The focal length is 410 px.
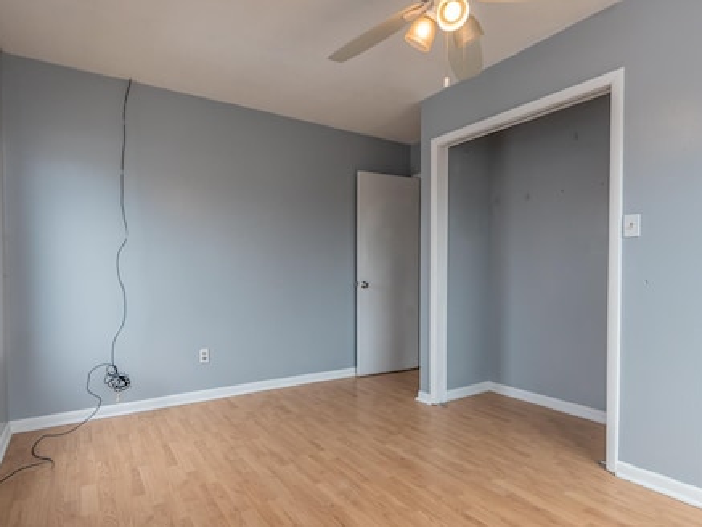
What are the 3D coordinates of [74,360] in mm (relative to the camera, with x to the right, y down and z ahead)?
(-1946, 688, 2787)

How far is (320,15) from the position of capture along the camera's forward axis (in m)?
2.31

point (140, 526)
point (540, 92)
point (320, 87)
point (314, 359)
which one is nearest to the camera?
point (140, 526)

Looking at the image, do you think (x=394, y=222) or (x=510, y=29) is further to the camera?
(x=394, y=222)

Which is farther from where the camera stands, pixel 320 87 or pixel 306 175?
pixel 306 175

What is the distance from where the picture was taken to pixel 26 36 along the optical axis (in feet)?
8.12

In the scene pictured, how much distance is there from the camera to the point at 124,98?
3.06 metres

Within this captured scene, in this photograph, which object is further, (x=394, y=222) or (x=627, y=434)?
(x=394, y=222)

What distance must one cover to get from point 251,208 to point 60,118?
1.46 m

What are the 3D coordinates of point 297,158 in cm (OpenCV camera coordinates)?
(-50, -96, 388)

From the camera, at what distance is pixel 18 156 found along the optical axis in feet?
8.80

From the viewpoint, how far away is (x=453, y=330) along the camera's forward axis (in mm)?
3400

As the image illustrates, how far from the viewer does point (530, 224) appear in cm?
345

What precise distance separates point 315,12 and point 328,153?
1.82m

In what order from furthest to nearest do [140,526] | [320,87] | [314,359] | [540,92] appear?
[314,359] → [320,87] → [540,92] → [140,526]

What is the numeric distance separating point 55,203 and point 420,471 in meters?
2.91

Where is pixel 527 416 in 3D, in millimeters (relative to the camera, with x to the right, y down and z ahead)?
(1288, 1134, 3026)

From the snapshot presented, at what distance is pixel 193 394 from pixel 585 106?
368 centimetres

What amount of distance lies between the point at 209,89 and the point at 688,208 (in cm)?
311

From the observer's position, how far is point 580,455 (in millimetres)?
2373

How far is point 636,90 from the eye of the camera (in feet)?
7.12

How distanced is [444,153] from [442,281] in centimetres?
100

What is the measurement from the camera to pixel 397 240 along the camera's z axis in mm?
4408
